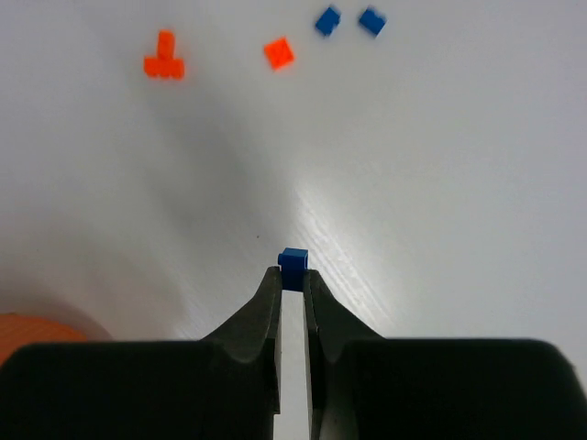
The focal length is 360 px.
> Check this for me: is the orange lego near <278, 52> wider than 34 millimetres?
nope
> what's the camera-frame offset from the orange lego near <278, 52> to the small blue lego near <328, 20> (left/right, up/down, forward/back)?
right: 33 millimetres, up: 20 millimetres, back: 3 millimetres
